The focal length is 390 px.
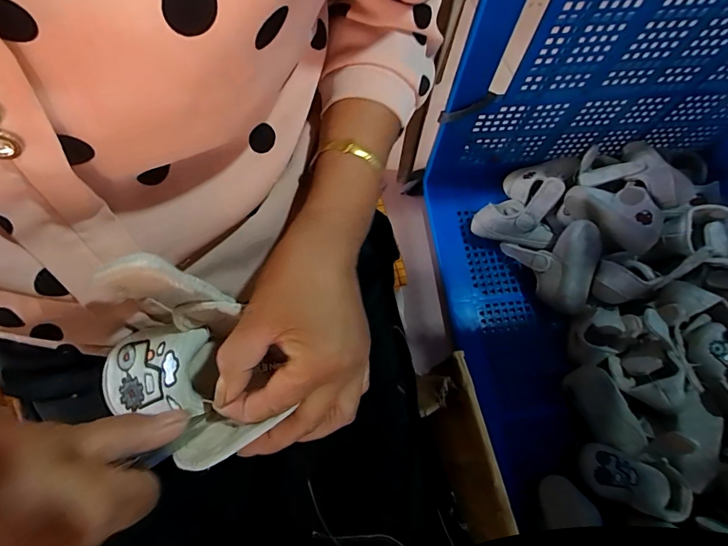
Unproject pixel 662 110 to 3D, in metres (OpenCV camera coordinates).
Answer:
(0.480, -0.261, 0.623)

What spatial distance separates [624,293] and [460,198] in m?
0.319

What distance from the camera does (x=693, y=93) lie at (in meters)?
0.595

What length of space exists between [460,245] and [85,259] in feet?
2.031

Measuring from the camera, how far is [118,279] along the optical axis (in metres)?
0.172

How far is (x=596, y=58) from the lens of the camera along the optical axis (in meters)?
0.513

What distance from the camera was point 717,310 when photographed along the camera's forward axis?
59.3 centimetres

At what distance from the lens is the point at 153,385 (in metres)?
0.240

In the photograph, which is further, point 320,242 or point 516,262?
point 516,262

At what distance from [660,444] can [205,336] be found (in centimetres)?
62.0

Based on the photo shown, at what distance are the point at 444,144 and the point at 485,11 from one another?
23.0 cm

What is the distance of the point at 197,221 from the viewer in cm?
23.4

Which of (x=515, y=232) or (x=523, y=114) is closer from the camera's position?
(x=523, y=114)

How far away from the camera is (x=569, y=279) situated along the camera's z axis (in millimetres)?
633

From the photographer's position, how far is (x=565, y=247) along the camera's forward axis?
630 millimetres

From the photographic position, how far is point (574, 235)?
2.039 ft

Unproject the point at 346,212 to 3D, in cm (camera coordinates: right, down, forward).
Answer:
(-1.0, -3.5, 22.4)

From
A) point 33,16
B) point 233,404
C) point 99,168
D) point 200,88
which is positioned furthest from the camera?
point 233,404

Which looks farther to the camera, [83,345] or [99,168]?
[83,345]

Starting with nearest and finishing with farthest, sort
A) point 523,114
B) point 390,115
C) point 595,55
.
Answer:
point 390,115 → point 595,55 → point 523,114

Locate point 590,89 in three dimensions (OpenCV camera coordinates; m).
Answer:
(0.331, -0.268, 0.566)

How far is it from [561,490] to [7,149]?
2.221 ft

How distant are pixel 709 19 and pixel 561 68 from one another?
168mm
